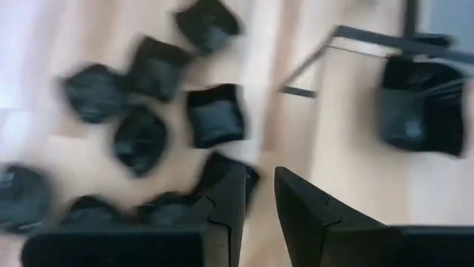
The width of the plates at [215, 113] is 8 cm.
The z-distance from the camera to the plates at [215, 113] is 35 cm.
